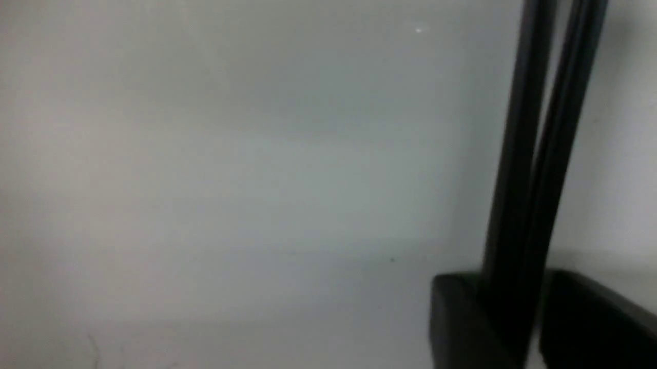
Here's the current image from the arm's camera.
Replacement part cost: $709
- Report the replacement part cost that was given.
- $709
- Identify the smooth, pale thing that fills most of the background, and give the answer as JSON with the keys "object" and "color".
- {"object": "plain flat surface", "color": "grey-white"}
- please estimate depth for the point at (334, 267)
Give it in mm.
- Looks like 107 millimetres.
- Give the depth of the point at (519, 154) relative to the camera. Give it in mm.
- About 90 millimetres from the camera.
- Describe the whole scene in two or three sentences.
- A blurry, pale grey-white surface with soft bands of light and a few small marks fills most of the view. On the right, long dark rod-like shapes slant upward from between two chunky black parts near the bottom edge, which look like gripper fingers.
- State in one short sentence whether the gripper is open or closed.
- The gripper looks nearly closed, with little space between its jaws.
